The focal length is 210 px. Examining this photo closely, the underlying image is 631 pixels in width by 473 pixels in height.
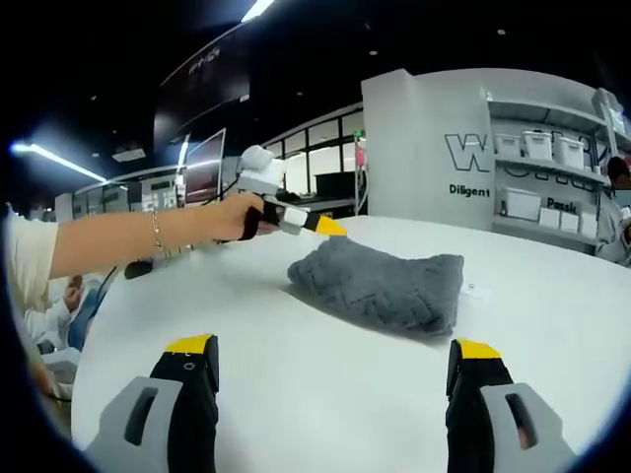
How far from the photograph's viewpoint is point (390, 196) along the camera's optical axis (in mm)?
2655

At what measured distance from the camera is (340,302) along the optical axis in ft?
0.859

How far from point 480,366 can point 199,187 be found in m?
0.791

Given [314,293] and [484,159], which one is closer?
[314,293]

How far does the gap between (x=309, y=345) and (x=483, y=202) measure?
2.543 m

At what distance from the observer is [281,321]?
0.256 meters

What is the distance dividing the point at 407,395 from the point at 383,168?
9.289 ft

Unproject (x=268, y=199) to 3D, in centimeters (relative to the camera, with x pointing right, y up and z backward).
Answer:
(-8.7, 7.0, -29.8)

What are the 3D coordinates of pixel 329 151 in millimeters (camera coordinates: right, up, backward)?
(57, 1944, -3960)

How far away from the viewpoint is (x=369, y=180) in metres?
2.723

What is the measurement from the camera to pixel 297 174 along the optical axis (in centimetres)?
481.8

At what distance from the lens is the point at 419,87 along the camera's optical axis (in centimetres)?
191.9

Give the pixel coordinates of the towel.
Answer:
[385,280]

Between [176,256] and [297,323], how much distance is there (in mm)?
547

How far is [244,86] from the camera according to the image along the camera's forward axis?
395 millimetres

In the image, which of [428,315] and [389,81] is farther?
[389,81]

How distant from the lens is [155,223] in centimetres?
21.3

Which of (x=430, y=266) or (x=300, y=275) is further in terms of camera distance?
(x=300, y=275)
